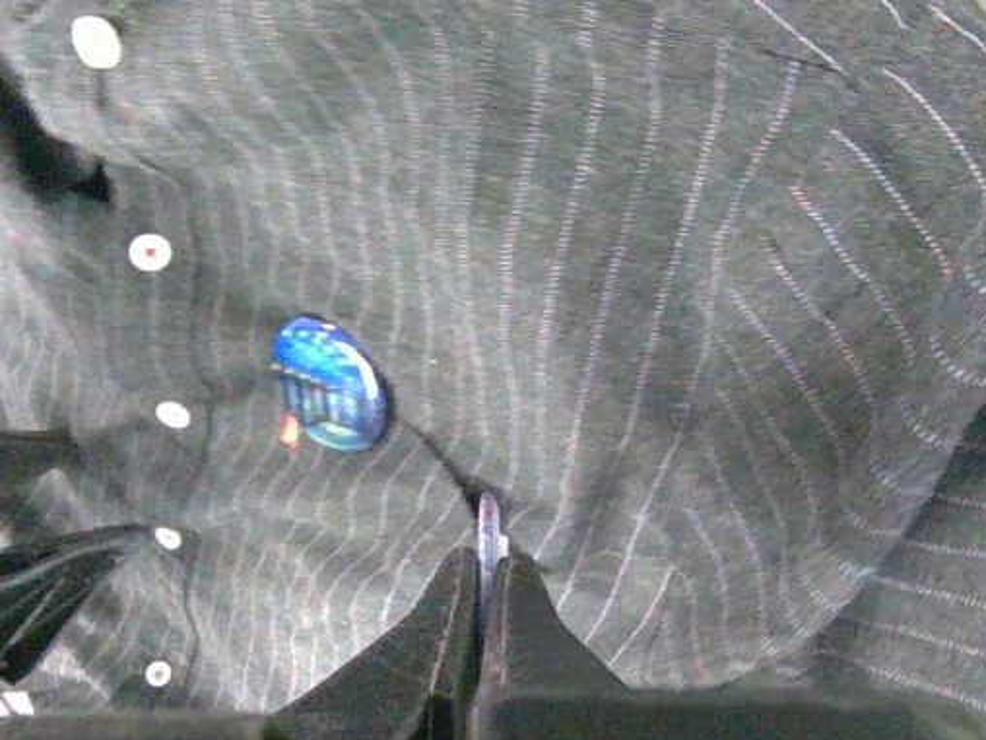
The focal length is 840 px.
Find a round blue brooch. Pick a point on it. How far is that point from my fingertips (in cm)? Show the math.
Where the fingertips would meet: pixel (495, 568), depth ≈ 14.9 cm
Round blue brooch: pixel (323, 381), depth ≈ 26.0 cm
Ahead = object depth - fingertip depth = 26.0 - 14.9 = 11.1 cm
Right of the fingertips ≈ -5.7 cm
Down from the fingertips ≈ -4.4 cm
Total distance = sqrt(ahead^2 + right^2 + down^2) = sqrt(11.1^2 + (-5.7)^2 + (-4.4)^2) = 13.2 cm
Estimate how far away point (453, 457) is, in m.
0.24
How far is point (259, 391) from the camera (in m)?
0.28
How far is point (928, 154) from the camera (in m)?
0.13
